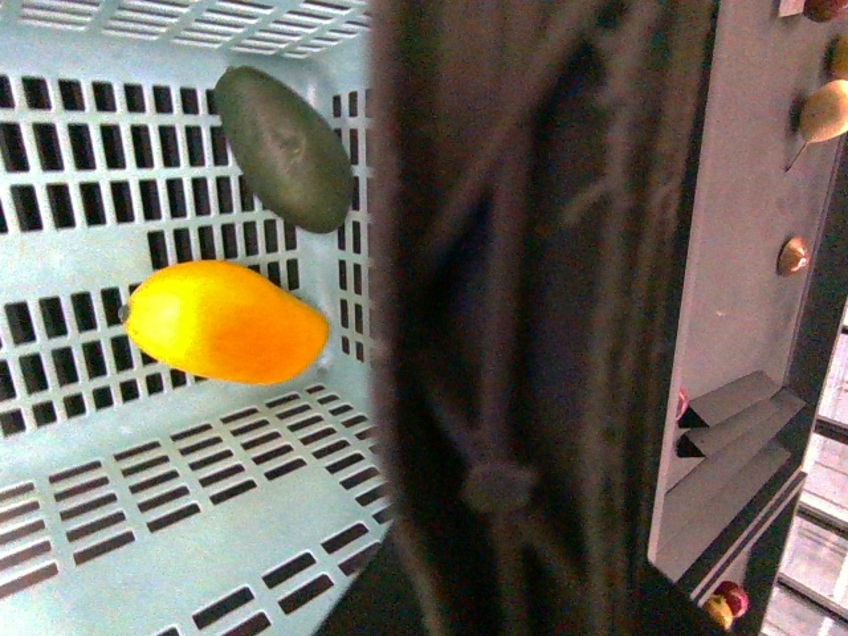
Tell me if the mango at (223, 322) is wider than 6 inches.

no

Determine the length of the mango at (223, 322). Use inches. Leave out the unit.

4.2

